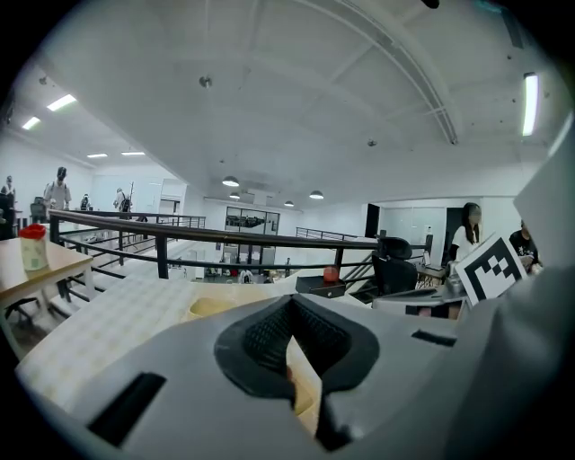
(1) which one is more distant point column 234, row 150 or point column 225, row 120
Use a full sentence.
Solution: Of the pair point column 234, row 150 and point column 225, row 120, the one farther out is point column 234, row 150.
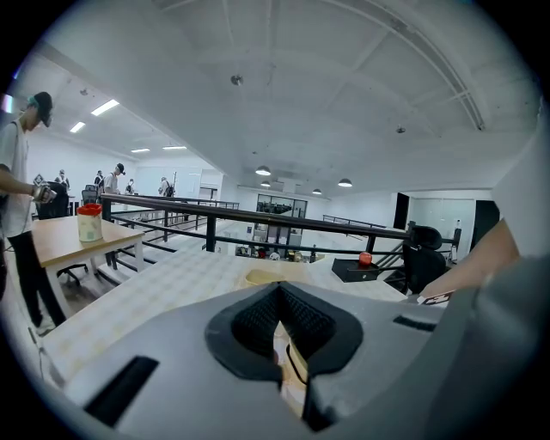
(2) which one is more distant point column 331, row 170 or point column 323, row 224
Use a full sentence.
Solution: Of the pair point column 331, row 170 and point column 323, row 224, the one farther out is point column 331, row 170.
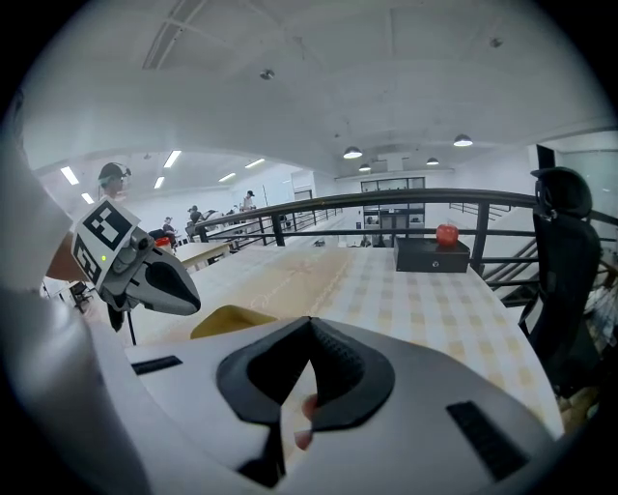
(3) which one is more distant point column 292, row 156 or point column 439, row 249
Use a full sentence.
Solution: Of the pair point column 292, row 156 and point column 439, row 249, the one farther out is point column 292, row 156.
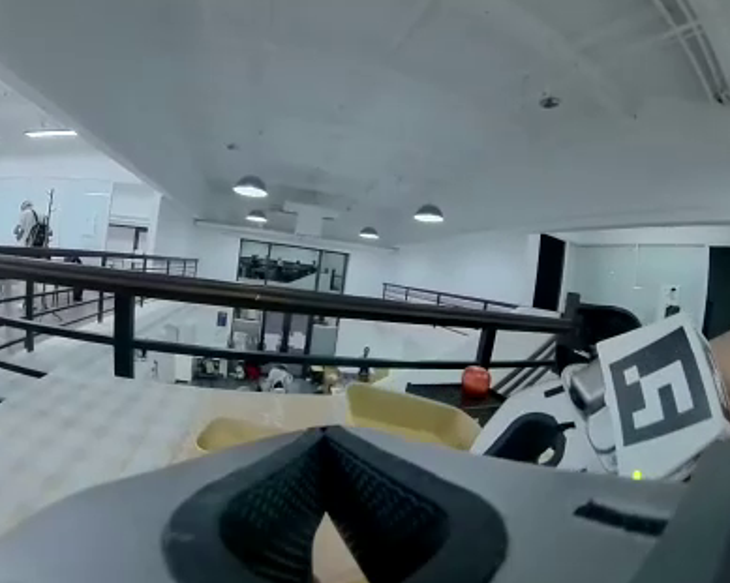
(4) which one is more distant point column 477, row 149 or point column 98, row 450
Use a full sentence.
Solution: Of the pair point column 477, row 149 and point column 98, row 450, the one farther out is point column 477, row 149.
